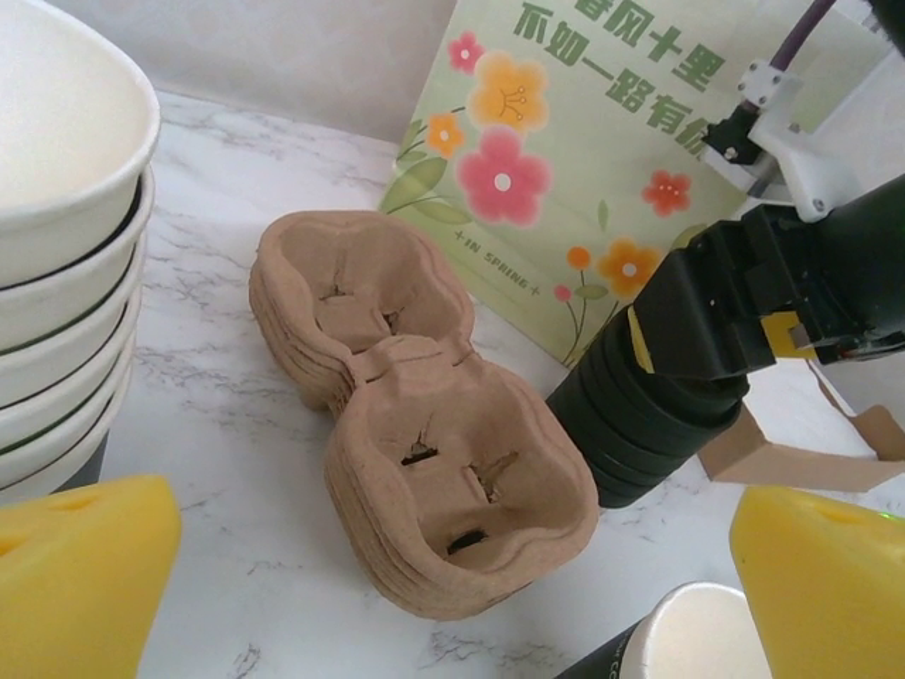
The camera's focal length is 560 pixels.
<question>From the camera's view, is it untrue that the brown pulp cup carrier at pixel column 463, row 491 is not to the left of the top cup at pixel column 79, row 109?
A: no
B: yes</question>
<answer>A</answer>
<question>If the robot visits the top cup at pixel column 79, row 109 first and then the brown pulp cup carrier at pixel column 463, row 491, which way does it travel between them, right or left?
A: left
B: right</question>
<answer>B</answer>
